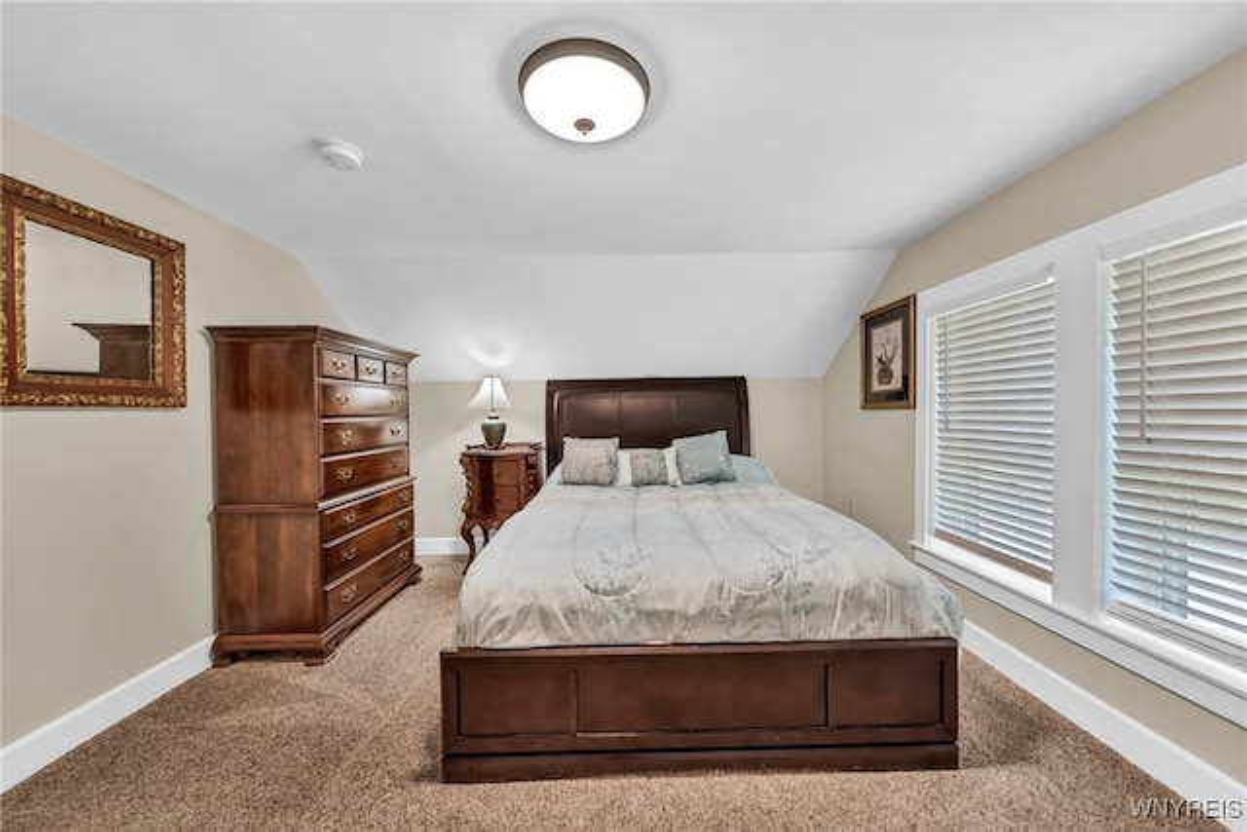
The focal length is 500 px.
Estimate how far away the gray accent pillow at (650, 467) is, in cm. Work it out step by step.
Endpoints: (629, 468), (667, 468)
Physical size ~ 26.8 cm
Size in the image = 667 - 629 = 38 px
Depth = focal length * physical size / size in the image = 500 * 26.8 / 38 = 352.6 cm
